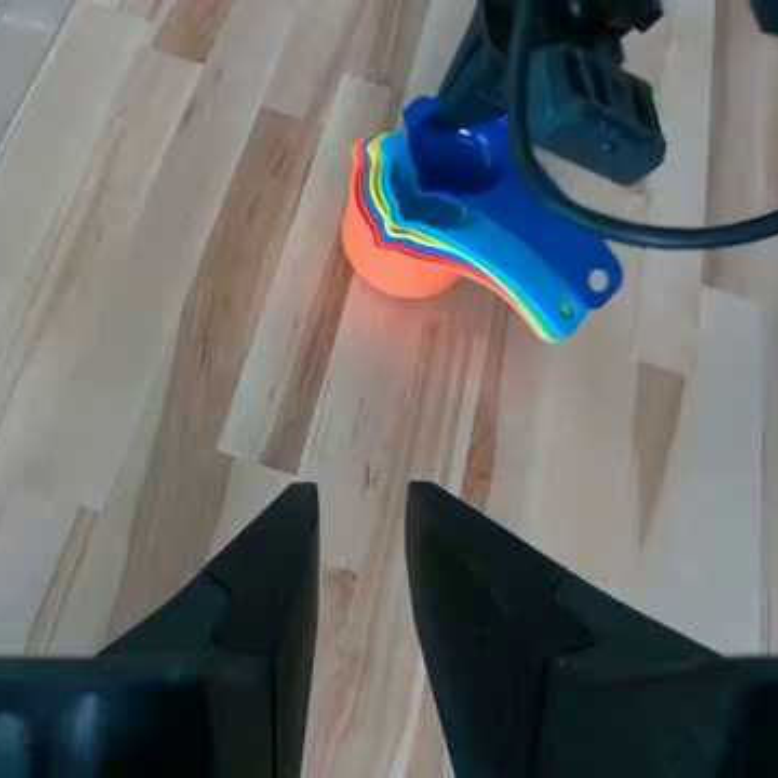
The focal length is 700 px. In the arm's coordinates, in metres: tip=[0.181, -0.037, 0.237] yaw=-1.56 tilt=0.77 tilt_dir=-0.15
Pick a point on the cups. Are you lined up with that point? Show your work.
Cups: at (463, 206)
Spot straight below the gripper: (250, 640)
Offset right in the picture ≈ 0.095 m
Offset up in the picture ≈ 0.202 m
Picture right, in the arm's axes = (cos(yaw), sin(yaw)) = (cos(-1.56), sin(-1.56)) = (0.011, -1.000)
Picture up, in the arm's axes = (-sin(yaw), cos(yaw)) = (1.000, 0.011)
Move = offset right × picture right + offset up × picture up = 0.095 × (0.011, -1.000) + 0.202 × (1.000, 0.011) = (0.203, -0.093) m
New position = tip + move = (0.181, -0.037) + (0.203, -0.093) = (0.384, -0.130) m
Length of the move = √(0.203² + (-0.093)²) = 0.223 m
Lined up (within 0.02 m)? 0.223 ≥ 0.02, so no
